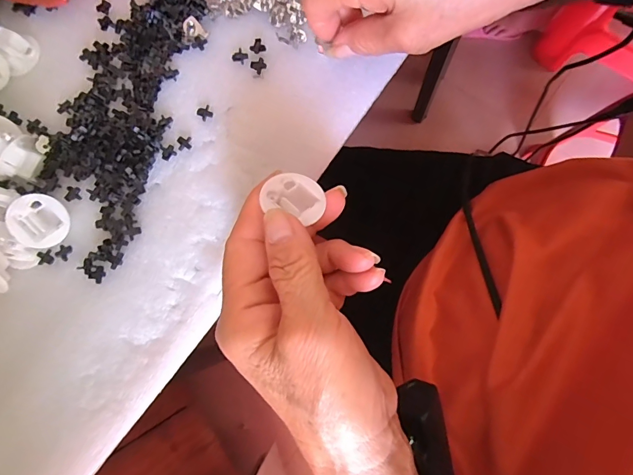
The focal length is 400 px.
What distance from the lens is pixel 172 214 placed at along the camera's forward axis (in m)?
0.253

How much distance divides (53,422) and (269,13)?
0.966 ft

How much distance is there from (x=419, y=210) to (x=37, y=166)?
0.338 meters

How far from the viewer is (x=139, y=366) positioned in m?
0.241

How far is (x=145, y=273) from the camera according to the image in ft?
0.806

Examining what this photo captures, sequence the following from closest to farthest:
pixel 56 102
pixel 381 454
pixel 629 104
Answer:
1. pixel 381 454
2. pixel 56 102
3. pixel 629 104

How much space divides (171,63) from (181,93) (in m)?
0.023

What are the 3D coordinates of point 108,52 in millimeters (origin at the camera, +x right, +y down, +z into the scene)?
(-146, -129, 273)

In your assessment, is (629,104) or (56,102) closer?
(56,102)

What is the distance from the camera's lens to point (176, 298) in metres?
0.246

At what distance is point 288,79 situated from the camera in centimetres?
26.0

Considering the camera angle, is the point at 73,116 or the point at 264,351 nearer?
the point at 264,351

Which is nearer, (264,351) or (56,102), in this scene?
(264,351)

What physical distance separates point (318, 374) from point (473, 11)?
0.591ft

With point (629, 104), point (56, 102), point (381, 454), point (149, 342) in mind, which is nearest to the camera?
point (381, 454)

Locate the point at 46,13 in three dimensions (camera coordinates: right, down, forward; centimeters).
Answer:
(-19.8, -16.4, 28.4)

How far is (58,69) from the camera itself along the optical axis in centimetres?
27.4

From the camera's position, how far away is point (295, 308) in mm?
160

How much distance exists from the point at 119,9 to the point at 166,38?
45 mm

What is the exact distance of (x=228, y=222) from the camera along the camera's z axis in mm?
252

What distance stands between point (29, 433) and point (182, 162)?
0.611 feet

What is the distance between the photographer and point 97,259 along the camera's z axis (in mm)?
247

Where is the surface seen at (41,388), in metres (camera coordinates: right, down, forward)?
(-0.167, 0.092, 0.244)
